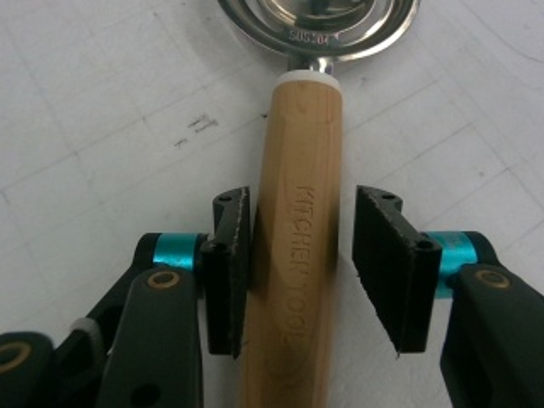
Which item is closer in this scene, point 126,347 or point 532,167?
point 126,347

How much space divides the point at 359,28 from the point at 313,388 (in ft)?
0.35

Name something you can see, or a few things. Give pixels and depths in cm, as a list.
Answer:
- bowl (322, 21): 11.8 cm

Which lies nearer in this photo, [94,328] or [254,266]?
[94,328]

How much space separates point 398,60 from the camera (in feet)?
0.44

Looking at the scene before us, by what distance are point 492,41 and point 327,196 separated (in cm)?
10.4

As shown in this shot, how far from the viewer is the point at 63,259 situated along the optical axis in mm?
106

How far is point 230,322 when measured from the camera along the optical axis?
68 millimetres

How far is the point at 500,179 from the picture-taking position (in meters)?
0.12

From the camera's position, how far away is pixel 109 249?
10.8 centimetres

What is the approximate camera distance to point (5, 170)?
112mm

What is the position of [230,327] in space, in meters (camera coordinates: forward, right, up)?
(0.068, -0.008, -0.023)

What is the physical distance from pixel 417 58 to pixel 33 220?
13.9cm

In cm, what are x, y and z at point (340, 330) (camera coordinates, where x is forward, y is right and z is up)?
(10.6, 2.0, -3.6)

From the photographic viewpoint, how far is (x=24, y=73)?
122mm

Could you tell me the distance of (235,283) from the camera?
6.9 cm

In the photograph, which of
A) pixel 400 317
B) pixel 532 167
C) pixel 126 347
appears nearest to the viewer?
pixel 126 347

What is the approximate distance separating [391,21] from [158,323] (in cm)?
11.9
